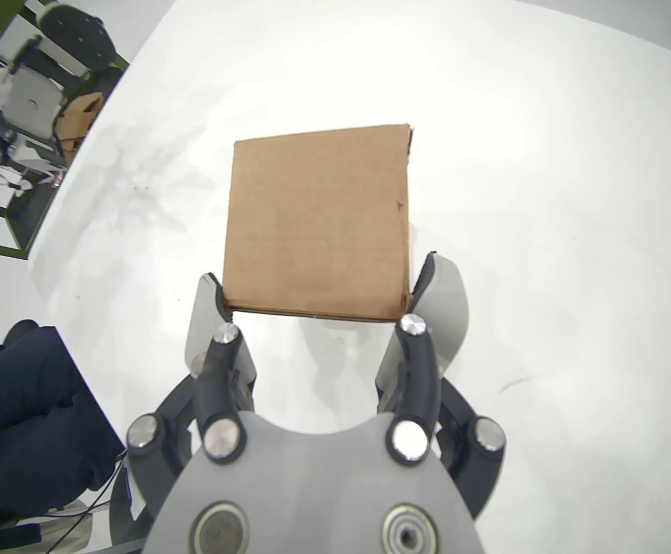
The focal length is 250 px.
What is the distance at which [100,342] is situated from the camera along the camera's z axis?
30.3 cm

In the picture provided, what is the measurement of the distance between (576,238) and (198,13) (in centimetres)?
54.8

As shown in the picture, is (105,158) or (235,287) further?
(105,158)

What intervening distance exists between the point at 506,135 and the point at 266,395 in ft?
0.967

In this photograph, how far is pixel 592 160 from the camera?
6.44 inches

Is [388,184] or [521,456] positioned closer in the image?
[388,184]

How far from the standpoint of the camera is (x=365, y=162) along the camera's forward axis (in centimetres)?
10.2

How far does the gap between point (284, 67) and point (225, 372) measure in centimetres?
32.3

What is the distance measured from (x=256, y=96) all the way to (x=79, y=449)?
2.272 feet

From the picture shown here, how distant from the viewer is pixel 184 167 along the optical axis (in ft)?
0.982

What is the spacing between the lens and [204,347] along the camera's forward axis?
0.296ft

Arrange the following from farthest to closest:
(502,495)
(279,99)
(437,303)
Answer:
(279,99)
(502,495)
(437,303)

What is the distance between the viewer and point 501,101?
191 millimetres

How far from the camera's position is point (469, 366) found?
6.78 inches

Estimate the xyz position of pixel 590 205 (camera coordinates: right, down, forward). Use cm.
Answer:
(18.7, -4.3, 16.1)

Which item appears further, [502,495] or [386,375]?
[502,495]

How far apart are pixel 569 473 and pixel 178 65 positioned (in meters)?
0.596

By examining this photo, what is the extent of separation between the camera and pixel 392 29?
0.234m

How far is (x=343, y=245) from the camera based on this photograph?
100mm

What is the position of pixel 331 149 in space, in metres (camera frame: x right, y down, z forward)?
(0.002, -0.050, 0.106)

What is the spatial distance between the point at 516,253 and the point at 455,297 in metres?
0.129

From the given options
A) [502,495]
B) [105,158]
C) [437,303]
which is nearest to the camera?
[437,303]

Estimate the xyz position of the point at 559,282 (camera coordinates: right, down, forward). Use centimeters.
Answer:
(16.0, 1.1, 16.1)
